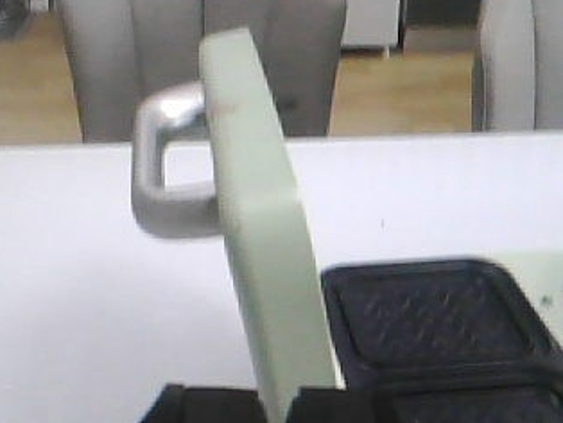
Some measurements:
Question: Which would the camera see as farther away: the raised lid at 264,237 or pixel 510,119?
Answer: It's pixel 510,119.

Question: So how far away from us is pixel 67,414 in this picture in millimeters? Roughly is fine.
Answer: About 575 mm from the camera.

Question: Does pixel 67,361 lie farther from the camera than pixel 510,398?
Answer: Yes.

Question: What's the as-the-crow-flies distance from pixel 510,398 to the raised lid at 264,237 in millimeters? Roughly is fine.
Answer: About 255 mm apart.

Question: Could you estimate how far pixel 142,393 is from the camera in millimeters? Roughly is fine.
Answer: That's 595 mm.

